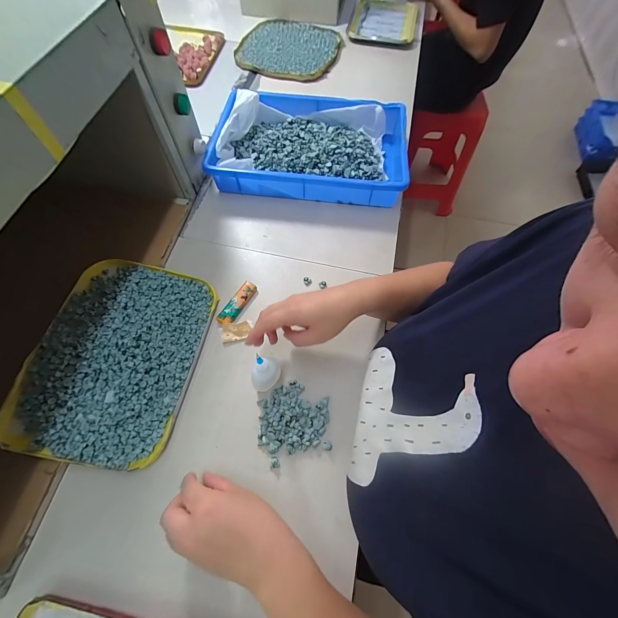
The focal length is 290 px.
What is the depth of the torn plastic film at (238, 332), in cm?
43.5
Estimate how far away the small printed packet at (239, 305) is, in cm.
45.6
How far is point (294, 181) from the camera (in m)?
0.544
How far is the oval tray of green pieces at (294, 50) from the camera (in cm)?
77.4
